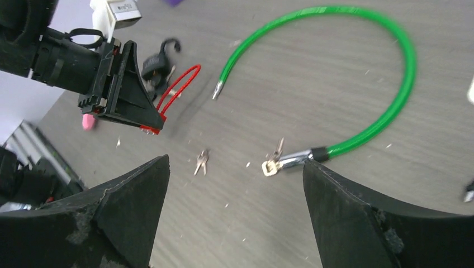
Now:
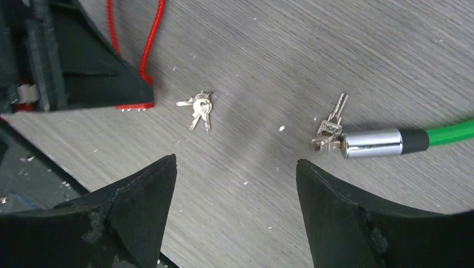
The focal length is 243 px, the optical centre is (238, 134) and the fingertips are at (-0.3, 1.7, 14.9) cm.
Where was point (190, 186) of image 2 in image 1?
[190, 214]
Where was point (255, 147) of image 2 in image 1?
[233, 179]
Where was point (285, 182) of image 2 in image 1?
[255, 201]
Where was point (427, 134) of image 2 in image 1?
[325, 148]
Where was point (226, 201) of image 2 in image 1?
[213, 222]
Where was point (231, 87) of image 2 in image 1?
[219, 146]
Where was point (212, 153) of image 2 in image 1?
[206, 188]
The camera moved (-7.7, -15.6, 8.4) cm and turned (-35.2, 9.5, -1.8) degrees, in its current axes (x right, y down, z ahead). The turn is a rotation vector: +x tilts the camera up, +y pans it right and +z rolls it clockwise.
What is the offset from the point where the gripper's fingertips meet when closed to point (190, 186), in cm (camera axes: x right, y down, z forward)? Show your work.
Match in image 1: (190, 214)
Lens distortion: small
Corrected for the turn = (190, 214) rotated by (35.2, -9.5, 1.8) degrees = (145, 57)
Disparity in y = 57 - 186 = -129 px
Pixels from centre = 57 - 134 = -77 px
Depth = (focal length * move down - pixels from centre * move ahead) / disparity = (243 * (-15.6) - (-77) * 8.4) / (-129) = (-3790.8 - (-646.8)) / (-129) = -3144 / (-129) = 24.4 cm
Right of the camera = (x - centre x) * depth / focal length = (190 - 238) * 24.4 / 243 = -4.8 cm
Down from the camera = (y - centre y) * depth / focal length = (186 - 134) * 24.4 / 243 = 5.2 cm
Offset = (right, down, depth) - fingertips = (-4.8, 5.2, 24.4) - (-0.3, 1.7, 14.9) = (-4.5, 3.5, 9.5) cm
Between the fingers? no
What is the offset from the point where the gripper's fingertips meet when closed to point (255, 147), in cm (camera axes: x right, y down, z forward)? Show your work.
Match in image 1: (233, 179)
Lens distortion: small
Corrected for the turn = (233, 179) rotated by (35.2, -9.5, 1.8) degrees = (190, 20)
Disparity in y = 20 - 147 = -127 px
Pixels from centre = 20 - 134 = -114 px
Depth = (focal length * move down - pixels from centre * move ahead) / disparity = (243 * (-15.6) - (-114) * 8.4) / (-127) = (-3790.8 - (-957.6)) / (-127) = -2833.2 / (-127) = 22.3 cm
Right of the camera = (x - centre x) * depth / focal length = (255 - 238) * 22.3 / 243 = 1.6 cm
Down from the camera = (y - centre y) * depth / focal length = (147 - 134) * 22.3 / 243 = 1.2 cm
Offset = (right, down, depth) - fingertips = (1.6, 1.2, 22.3) - (-0.3, 1.7, 14.9) = (1.9, -0.5, 7.4) cm
Between the fingers? no
